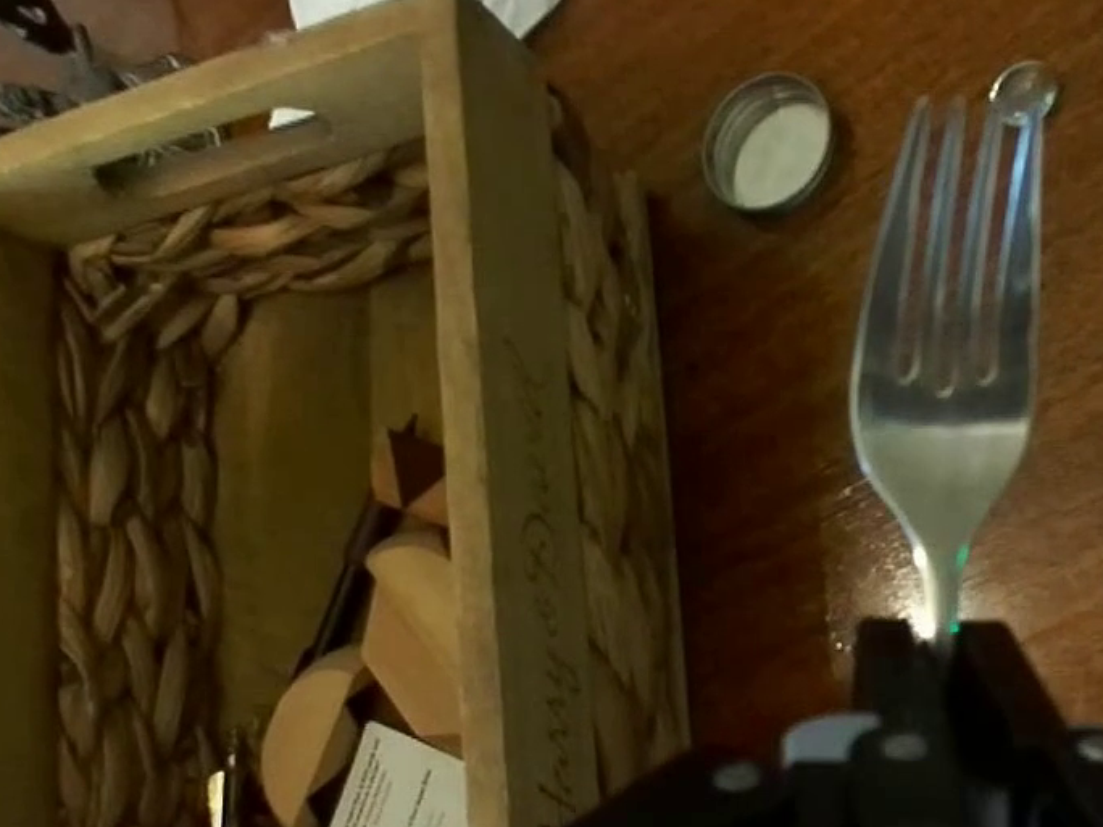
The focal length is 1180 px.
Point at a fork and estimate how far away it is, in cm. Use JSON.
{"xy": [947, 447], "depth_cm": 17.3}
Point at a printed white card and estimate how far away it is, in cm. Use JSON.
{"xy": [399, 818], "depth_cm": 38.0}
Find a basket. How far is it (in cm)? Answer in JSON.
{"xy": [503, 473], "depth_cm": 27.2}
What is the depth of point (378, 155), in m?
0.349
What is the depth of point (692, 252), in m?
0.387
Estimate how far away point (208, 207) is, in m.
0.369
